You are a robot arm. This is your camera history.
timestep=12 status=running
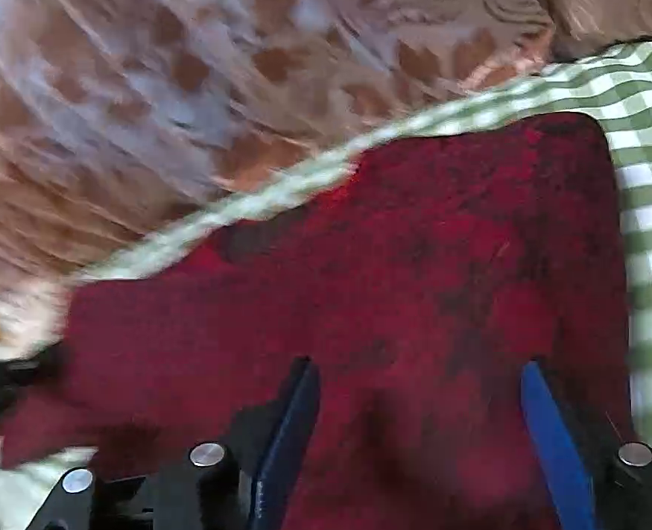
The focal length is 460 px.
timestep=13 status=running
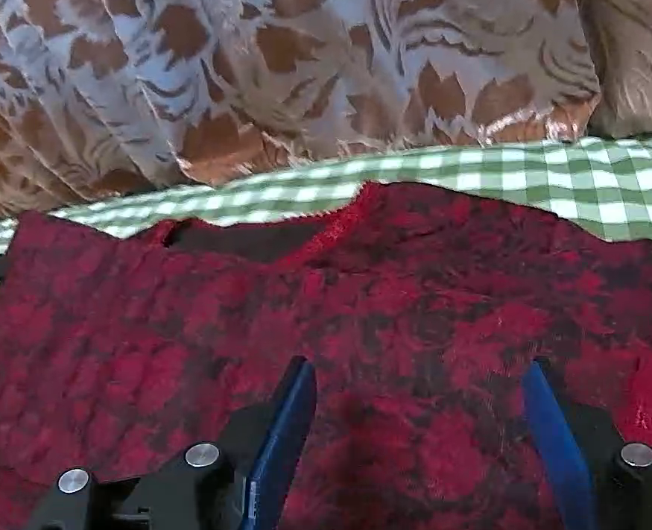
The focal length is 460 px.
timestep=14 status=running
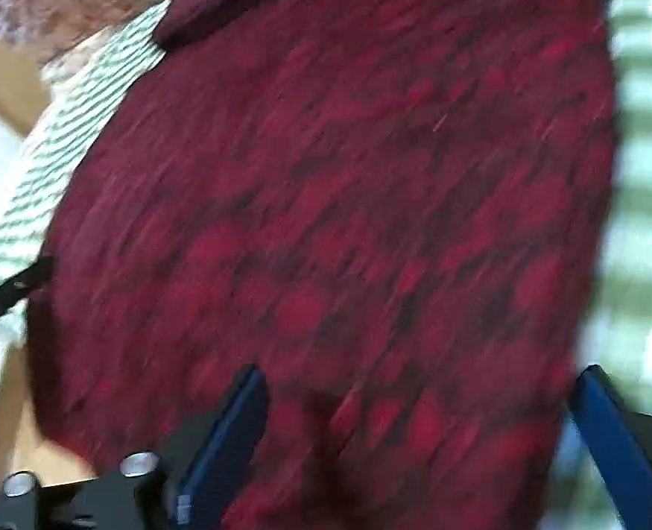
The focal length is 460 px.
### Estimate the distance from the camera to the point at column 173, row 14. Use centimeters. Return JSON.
{"answer_cm": 36.5}

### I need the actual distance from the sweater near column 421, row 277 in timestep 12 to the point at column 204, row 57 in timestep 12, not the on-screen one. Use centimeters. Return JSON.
{"answer_cm": 34.0}

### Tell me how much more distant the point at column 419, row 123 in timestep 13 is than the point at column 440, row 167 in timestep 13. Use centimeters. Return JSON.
{"answer_cm": 5.0}

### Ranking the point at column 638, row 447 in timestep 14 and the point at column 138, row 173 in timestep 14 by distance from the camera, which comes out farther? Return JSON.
{"answer": "point at column 138, row 173 in timestep 14"}

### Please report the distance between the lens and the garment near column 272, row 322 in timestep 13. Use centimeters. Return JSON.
{"answer_cm": 19.1}

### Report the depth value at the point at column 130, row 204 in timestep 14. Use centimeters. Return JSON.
{"answer_cm": 25.4}

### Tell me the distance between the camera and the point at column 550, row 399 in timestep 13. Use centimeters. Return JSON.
{"answer_cm": 9.0}

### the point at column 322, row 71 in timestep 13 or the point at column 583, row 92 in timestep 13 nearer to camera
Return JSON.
{"answer": "point at column 583, row 92 in timestep 13"}

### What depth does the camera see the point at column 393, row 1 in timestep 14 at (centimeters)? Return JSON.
{"answer_cm": 21.2}

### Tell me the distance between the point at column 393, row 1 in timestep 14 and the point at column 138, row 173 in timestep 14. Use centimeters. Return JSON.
{"answer_cm": 17.9}

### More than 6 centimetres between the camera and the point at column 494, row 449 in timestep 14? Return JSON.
{"answer": true}

